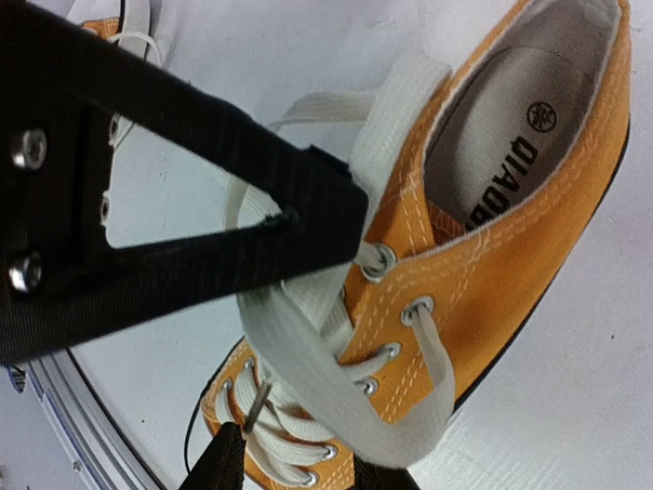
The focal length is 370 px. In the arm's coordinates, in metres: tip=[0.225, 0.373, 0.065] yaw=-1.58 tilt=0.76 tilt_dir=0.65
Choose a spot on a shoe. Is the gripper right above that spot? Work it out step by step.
Shoe: pixel (485, 164)
Spot straight below the gripper: (382, 380)
Offset right in the image: about 0.048 m
Offset up in the image: about 0.082 m
Image right, in the arm's axes = (cos(yaw), sin(yaw)) = (cos(-1.58), sin(-1.58)) = (-0.009, -1.000)
Image up, in the arm's axes = (-sin(yaw), cos(yaw)) = (1.000, -0.009)
Move = offset right * image right + offset up * image up = 0.048 * (-0.009, -1.000) + 0.082 * (1.000, -0.009) = (0.082, -0.049) m
New position = tip + move = (0.225, 0.373) + (0.082, -0.049) = (0.307, 0.324) m
Length of the move = sqrt(0.082^2 + (-0.049)^2) = 0.096 m
Lined up (within 0.02 m)? 0.096 >= 0.02, so no
